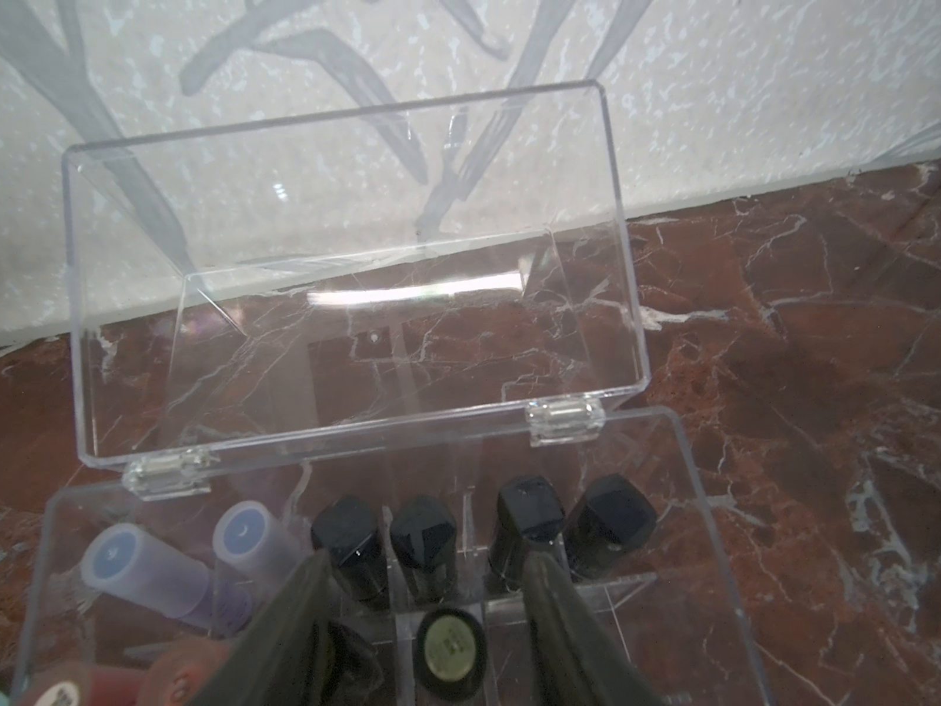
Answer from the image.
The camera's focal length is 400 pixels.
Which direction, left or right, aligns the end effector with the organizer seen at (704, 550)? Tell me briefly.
Right for the organizer seen at (704, 550).
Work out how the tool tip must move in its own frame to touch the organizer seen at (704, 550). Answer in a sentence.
Move 12.7 centimeters to the right, 6.9 centimeters down and 6.0 centimeters forward.
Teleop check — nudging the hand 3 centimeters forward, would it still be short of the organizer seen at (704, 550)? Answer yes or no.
Yes
